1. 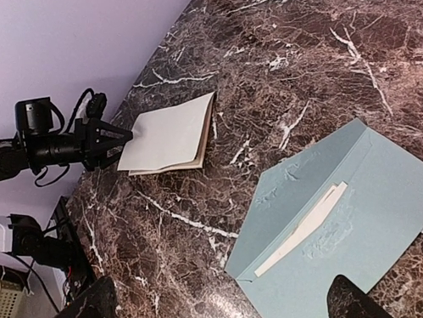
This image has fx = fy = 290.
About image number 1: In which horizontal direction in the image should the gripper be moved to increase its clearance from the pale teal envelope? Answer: Left.
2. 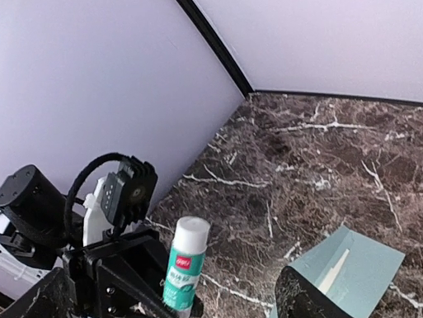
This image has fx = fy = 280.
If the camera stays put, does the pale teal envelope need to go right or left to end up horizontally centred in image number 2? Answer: Left.
